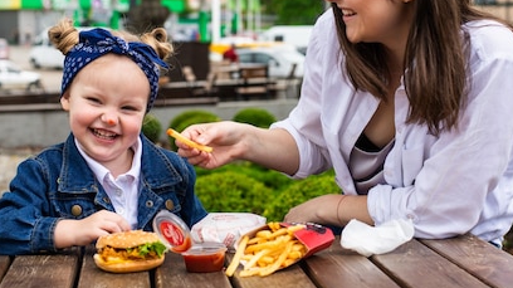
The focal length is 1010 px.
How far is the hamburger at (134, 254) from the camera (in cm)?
240.8
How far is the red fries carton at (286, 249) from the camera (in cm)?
247.9
